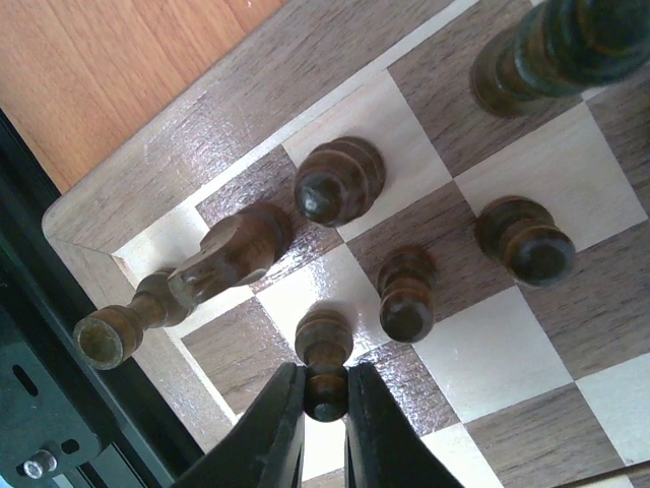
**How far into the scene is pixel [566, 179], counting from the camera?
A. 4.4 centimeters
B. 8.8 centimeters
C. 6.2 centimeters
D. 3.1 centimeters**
B

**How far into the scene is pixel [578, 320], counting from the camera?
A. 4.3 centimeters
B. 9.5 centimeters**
B

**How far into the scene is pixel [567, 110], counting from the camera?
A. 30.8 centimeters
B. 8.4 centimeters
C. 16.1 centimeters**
B

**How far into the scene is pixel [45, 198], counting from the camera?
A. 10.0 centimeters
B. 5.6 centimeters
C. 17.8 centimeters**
C

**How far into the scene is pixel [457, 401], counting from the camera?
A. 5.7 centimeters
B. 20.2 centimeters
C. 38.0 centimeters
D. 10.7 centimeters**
D

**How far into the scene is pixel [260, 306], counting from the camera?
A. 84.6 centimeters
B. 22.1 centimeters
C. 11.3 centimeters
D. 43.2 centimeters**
C

